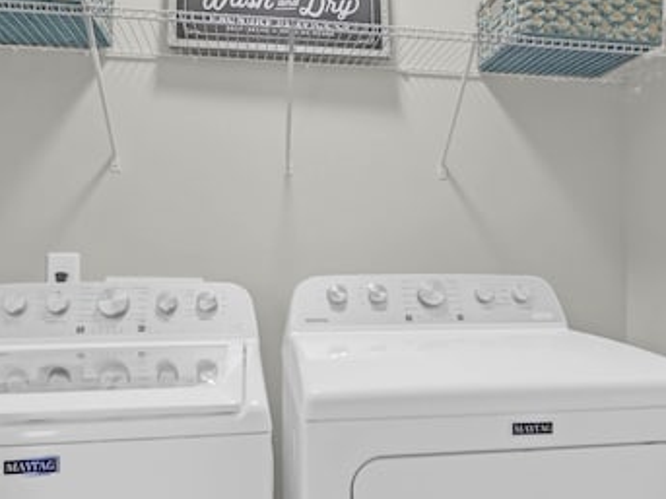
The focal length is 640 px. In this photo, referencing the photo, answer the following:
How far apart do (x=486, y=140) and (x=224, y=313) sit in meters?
1.05

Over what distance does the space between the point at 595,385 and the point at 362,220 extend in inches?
41.1

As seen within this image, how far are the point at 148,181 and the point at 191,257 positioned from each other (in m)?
0.27

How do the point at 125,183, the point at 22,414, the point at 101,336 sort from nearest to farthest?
the point at 22,414
the point at 101,336
the point at 125,183

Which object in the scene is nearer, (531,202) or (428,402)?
(428,402)

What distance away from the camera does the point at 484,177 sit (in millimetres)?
2139

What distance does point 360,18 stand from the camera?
201 centimetres

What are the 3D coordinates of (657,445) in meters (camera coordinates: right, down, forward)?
(0.62, 0.37, 1.19)

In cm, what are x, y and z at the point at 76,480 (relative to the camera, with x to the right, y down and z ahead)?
(-42, 38, 107)

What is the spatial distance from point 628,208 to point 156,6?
5.55 ft

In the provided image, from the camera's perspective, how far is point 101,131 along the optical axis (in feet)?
6.52

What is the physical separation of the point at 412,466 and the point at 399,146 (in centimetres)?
121

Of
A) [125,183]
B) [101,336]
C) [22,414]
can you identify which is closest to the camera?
[22,414]

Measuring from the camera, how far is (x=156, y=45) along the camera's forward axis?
2.02 m

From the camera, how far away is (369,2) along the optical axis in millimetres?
2016

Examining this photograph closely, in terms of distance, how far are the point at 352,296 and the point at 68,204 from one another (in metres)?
0.91

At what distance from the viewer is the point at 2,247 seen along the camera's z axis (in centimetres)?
195

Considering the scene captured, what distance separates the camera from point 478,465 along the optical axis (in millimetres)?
1153

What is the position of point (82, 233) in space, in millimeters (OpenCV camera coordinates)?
(-761, -47, 1974)

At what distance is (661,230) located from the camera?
2.01m

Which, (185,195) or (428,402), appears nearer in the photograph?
(428,402)

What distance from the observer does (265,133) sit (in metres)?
2.05
